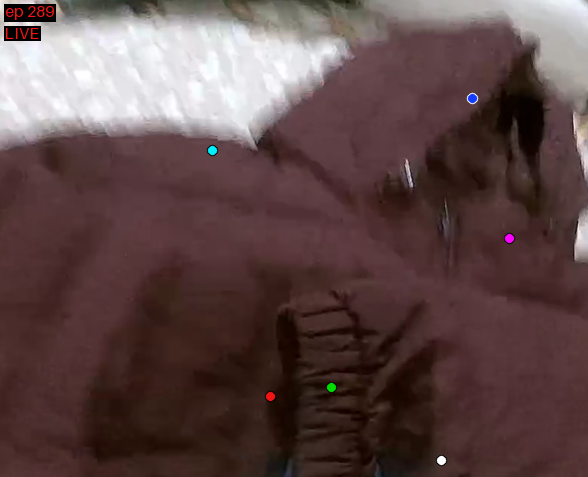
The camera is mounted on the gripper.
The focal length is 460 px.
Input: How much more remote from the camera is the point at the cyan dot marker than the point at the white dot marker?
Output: 11.3 cm
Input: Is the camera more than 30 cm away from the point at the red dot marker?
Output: no
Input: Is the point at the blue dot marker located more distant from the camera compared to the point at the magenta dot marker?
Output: yes
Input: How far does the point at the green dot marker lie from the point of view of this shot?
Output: 11.6 cm
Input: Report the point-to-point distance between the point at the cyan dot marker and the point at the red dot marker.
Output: 14.1 cm
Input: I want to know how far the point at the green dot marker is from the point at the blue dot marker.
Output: 26.5 cm
